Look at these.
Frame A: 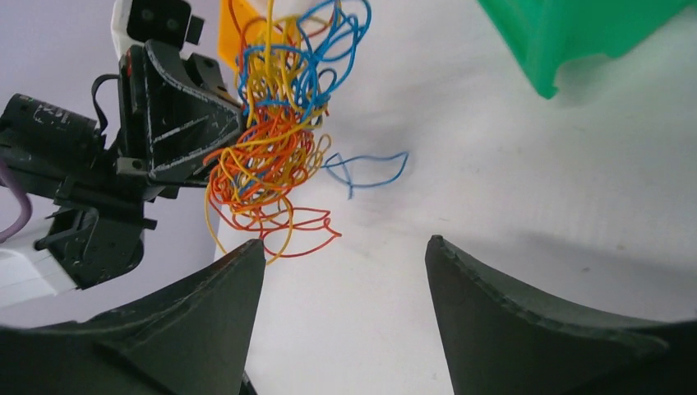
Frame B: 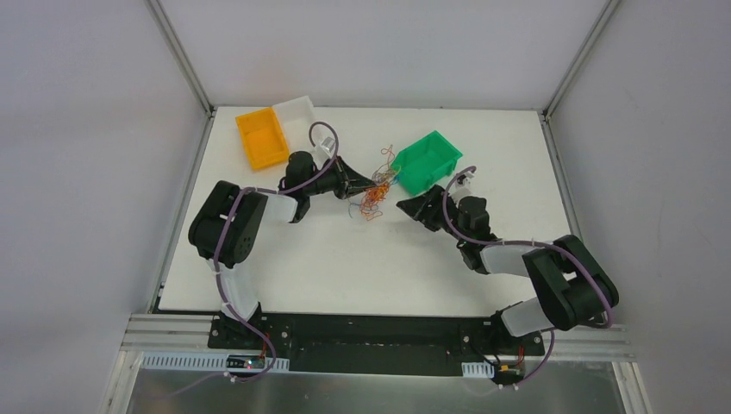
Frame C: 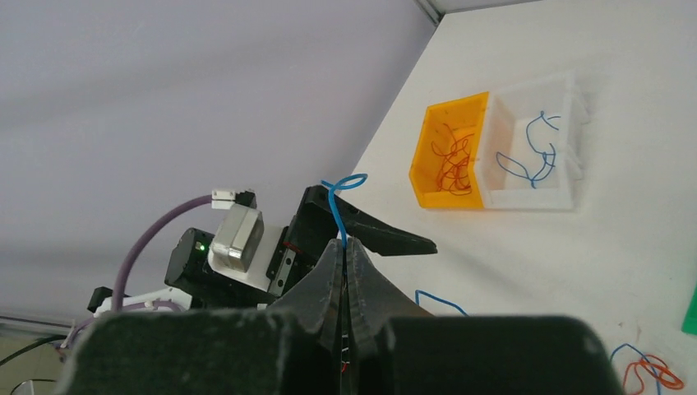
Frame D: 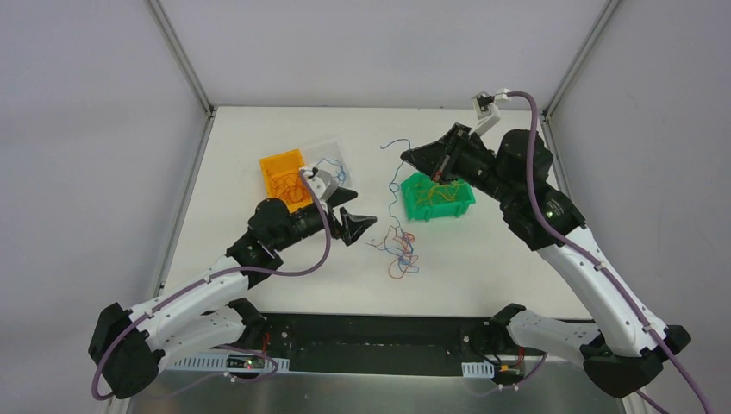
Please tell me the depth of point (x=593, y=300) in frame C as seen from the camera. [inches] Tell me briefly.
About 16 in.
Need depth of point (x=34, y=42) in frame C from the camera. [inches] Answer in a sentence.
Point (x=34, y=42) in frame C sits about 22 in away.
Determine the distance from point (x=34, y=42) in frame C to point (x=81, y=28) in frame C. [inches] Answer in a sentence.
The distance is about 3 in.
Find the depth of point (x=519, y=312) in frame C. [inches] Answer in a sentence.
That's 18 in.
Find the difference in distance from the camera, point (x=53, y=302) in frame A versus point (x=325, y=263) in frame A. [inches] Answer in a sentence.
The gap is 12 in.
